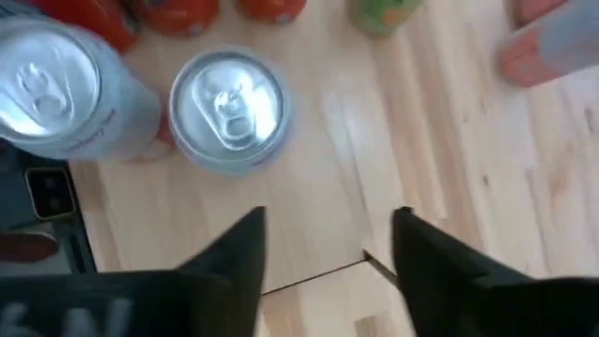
Query: What distance separates the silver-topped can at column 229, row 110 from the camera?
Result: about 15.7 cm
Query: What distance separates the surface at column 372, row 103 from the camera?
Result: about 32.9 cm
Query: What distance separates the surface at column 163, row 129 from the camera?
Result: about 21.5 cm
Query: What distance separates the surface at column 485, row 25 from the camera?
Result: about 34.7 cm
Query: What distance separates the surface at column 28, row 71 from the camera?
Result: about 12.9 cm
Query: What distance separates the surface at column 358, row 231 from the camera?
Result: about 32.6 cm
Query: Please give distance of the silver-topped can at column 229, row 110 from the surface at column 485, row 25.
Result: about 34.3 cm
Query: Work out which of the surface at column 536, row 310 and the surface at column 444, row 288 is closer to the camera.
Result: the surface at column 536, row 310
